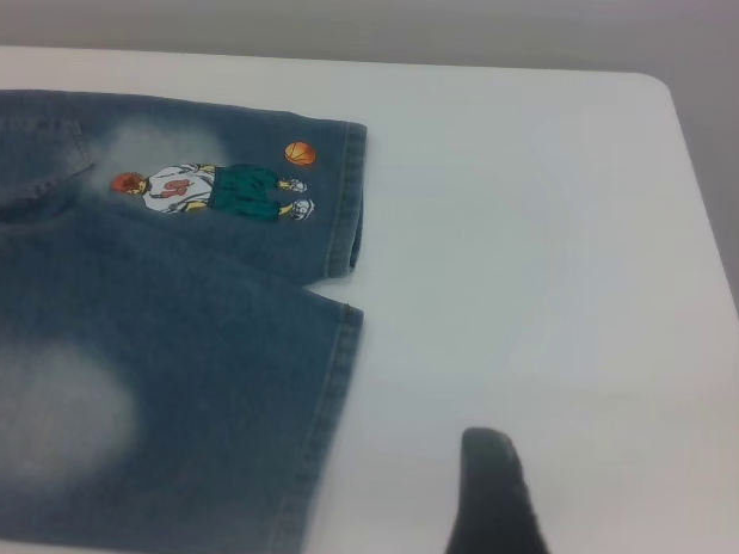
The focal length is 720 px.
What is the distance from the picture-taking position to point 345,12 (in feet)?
2.62

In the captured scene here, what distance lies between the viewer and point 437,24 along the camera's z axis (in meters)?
0.80

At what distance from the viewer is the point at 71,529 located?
1.409 feet

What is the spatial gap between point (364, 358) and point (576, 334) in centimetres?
15.7

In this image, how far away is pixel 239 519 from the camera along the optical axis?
43.5cm

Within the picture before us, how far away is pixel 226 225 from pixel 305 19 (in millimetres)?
322

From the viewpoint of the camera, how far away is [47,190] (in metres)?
0.60

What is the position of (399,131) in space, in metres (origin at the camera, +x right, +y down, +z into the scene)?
(0.028, -0.137, 0.686)

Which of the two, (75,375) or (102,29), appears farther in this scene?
(102,29)

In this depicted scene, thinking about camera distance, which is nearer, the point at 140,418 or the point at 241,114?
the point at 140,418

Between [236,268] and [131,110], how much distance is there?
22.2 cm

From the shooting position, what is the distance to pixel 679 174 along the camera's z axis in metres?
0.65

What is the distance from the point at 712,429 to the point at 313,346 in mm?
275

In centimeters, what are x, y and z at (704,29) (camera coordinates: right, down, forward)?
(34.4, -25.5, 75.9)

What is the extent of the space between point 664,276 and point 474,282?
0.15 meters

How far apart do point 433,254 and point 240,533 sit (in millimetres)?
265

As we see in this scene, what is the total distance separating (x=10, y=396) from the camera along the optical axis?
1.585 feet

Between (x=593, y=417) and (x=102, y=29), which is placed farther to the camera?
(x=102, y=29)

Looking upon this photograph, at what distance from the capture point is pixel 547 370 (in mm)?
518

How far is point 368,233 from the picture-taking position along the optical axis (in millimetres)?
603

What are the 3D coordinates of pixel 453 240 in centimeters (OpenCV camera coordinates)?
(6.9, -3.0, 59.8)
